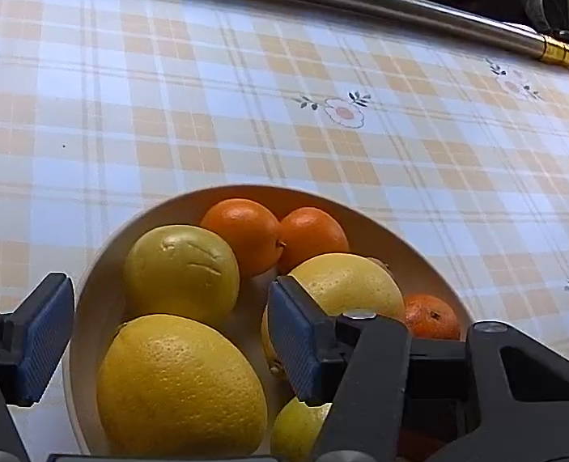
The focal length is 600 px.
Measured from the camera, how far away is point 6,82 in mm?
314

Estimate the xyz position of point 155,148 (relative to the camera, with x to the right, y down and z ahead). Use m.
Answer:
(-0.071, -0.045, 0.326)

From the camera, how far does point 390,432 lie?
7.5 cm

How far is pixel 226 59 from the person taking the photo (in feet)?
1.338

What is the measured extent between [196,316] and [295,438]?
5.9 cm

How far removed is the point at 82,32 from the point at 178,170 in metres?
0.132

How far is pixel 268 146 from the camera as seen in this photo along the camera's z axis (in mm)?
364

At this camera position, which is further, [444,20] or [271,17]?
[444,20]

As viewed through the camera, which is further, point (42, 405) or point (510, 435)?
point (42, 405)

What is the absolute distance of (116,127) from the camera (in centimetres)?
32.4

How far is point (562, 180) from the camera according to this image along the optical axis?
0.479 meters

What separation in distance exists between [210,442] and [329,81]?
0.314 meters

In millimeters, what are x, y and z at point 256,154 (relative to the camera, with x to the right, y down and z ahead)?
(-17, -45, 355)

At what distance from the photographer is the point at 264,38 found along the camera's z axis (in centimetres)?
44.6

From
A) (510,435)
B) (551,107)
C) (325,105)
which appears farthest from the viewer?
(551,107)

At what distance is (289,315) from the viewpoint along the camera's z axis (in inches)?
5.01

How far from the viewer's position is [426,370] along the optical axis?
0.104 metres

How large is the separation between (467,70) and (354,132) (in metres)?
0.200

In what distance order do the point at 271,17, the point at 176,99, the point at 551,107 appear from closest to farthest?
the point at 176,99 → the point at 271,17 → the point at 551,107

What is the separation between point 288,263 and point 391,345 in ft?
0.589

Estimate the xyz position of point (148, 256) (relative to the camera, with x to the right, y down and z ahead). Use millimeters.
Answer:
(-51, 10, 227)

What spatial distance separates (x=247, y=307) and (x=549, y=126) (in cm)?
40.0

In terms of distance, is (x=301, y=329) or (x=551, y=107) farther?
(x=551, y=107)
